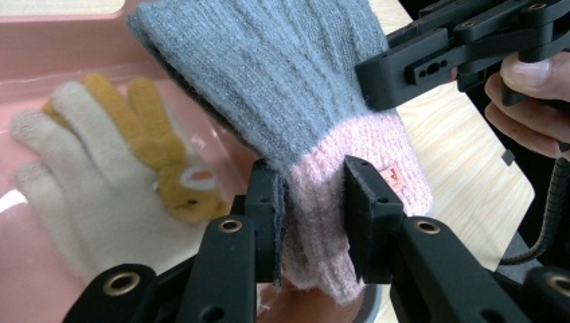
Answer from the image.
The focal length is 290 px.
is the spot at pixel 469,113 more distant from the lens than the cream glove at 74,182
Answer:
yes
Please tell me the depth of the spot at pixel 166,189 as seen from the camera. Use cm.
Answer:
17.8 cm or so.
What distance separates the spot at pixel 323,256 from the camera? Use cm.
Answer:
Roughly 9.1 cm.
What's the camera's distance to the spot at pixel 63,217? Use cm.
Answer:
It's 17.7 cm away.
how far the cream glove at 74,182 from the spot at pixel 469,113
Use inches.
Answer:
Estimated: 24.4 in.
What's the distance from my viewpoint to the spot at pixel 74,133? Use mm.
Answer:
Somewhere near 188 mm.
